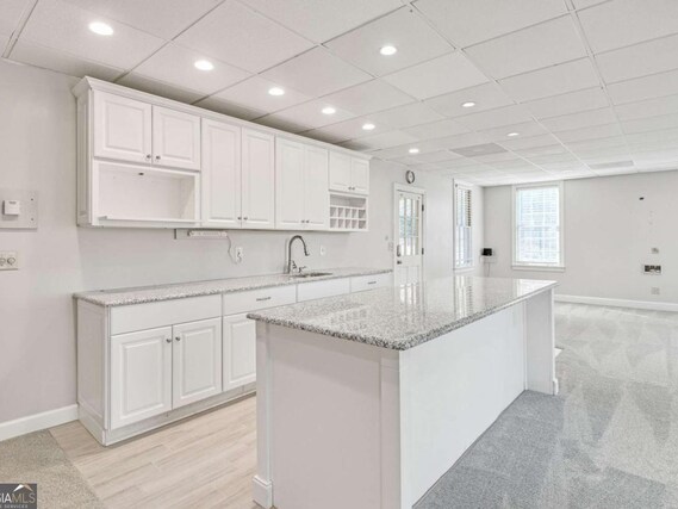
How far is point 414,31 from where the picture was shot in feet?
7.36

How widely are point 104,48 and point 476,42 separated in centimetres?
226

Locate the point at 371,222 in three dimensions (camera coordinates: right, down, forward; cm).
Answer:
(45, -45, 550)

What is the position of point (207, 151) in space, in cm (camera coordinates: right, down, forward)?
(-108, -85, 326)

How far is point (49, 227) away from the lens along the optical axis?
2.72 m

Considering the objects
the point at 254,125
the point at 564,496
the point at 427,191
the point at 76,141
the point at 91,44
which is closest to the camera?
the point at 564,496

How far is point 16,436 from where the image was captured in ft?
8.47

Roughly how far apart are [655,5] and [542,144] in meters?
2.99

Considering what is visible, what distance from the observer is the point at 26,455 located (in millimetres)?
2366

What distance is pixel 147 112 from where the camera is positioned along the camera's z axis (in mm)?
2878

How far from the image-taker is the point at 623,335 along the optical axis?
16.6 feet

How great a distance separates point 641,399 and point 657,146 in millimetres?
3447

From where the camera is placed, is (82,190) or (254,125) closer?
(82,190)

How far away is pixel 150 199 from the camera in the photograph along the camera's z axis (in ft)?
10.5

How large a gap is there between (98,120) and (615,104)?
4099 mm

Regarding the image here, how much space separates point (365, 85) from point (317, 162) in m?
1.40

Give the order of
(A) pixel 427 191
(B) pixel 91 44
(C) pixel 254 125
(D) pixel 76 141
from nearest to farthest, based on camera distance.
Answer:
(B) pixel 91 44 → (D) pixel 76 141 → (C) pixel 254 125 → (A) pixel 427 191

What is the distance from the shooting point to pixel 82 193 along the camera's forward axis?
2.75m

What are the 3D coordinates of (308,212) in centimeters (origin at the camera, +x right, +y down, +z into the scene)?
(-33, -44, 419)

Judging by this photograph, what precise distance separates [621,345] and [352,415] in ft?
14.8

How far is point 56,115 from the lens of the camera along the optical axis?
9.06 feet

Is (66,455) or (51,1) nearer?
(51,1)
